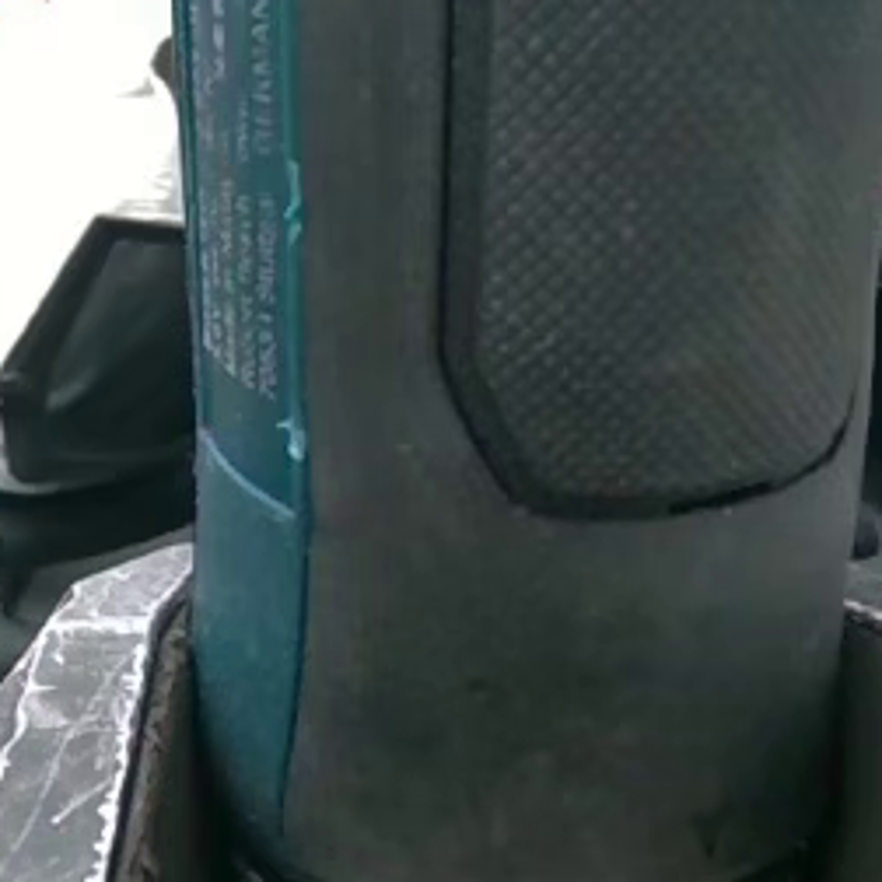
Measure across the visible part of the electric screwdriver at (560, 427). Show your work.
Physical size: about 3.4 cm
Edge pixels: (201, 427), (862, 427)
Apparent size = 862 - 201 = 661 px
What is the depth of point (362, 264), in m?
0.061
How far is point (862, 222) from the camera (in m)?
0.066
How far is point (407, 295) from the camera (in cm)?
6.1
